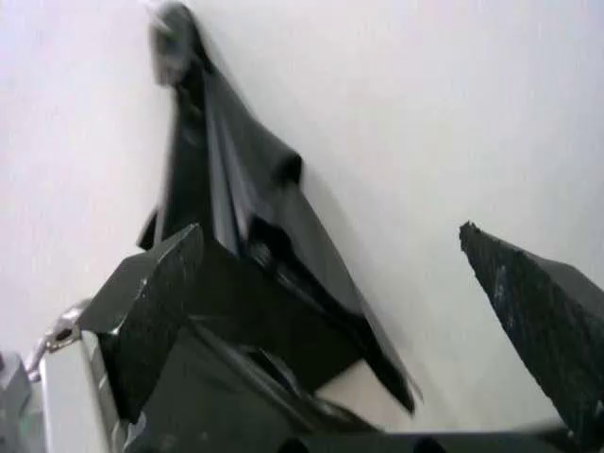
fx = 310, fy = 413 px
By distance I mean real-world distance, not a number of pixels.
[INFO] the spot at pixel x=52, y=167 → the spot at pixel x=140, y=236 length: 14.4 centimeters
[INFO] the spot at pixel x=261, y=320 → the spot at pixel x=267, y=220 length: 16.4 centimeters
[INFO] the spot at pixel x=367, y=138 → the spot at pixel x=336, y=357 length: 22.8 centimeters
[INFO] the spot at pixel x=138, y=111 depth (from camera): 38.2 centimeters
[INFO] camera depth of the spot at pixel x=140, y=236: 44.2 centimeters
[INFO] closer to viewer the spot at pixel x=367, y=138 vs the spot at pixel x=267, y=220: The spot at pixel x=267, y=220
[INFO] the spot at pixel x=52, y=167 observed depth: 43.4 centimeters
